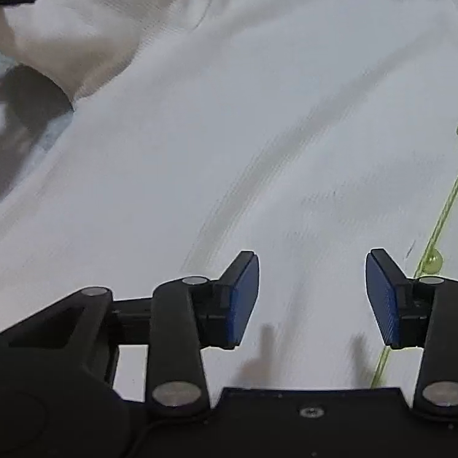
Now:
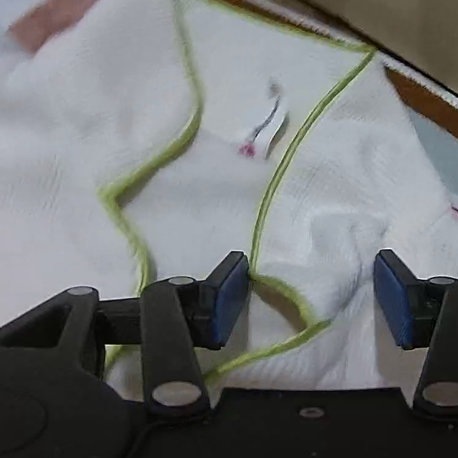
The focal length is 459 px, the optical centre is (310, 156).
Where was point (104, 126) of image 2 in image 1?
out of view
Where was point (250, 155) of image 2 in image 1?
out of view
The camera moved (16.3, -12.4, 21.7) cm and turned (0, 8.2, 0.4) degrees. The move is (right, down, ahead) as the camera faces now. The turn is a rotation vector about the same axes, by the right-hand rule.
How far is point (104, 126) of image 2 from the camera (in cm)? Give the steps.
Match in image 1: out of view, so can't triangulate
Depth by eye ≈ 17.6 cm
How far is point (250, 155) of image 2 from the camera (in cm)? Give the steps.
Match in image 1: out of view, so can't triangulate
Depth by eye ≈ 18.4 cm
